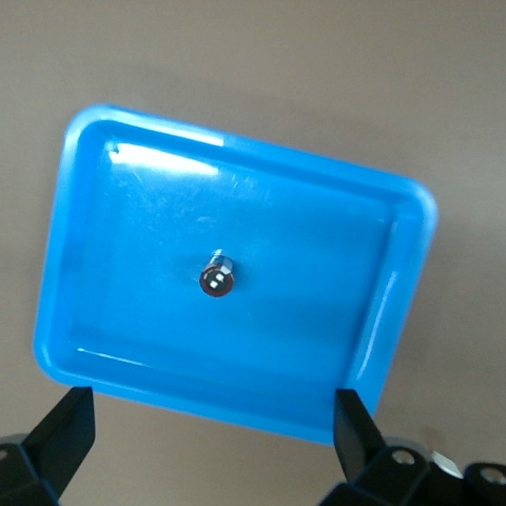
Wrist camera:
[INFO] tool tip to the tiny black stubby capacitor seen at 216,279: 0.197 meters
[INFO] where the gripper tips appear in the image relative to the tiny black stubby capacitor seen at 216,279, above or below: below
